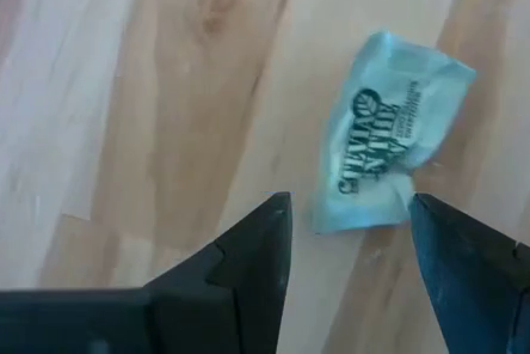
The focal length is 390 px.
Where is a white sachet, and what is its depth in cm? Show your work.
Location: (406, 85)
Endpoints: (338, 230), (424, 48)
Apparent size = √((424 - 338)² + (230 - 48)²) = 201 px
Physical size ≈ 5.5 cm
Distance = focal length · physical size / apparent size = 390 · 5.5 / 201 = 10.7 cm
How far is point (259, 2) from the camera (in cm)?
10.9
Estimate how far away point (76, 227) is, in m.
0.111
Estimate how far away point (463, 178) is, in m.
0.121
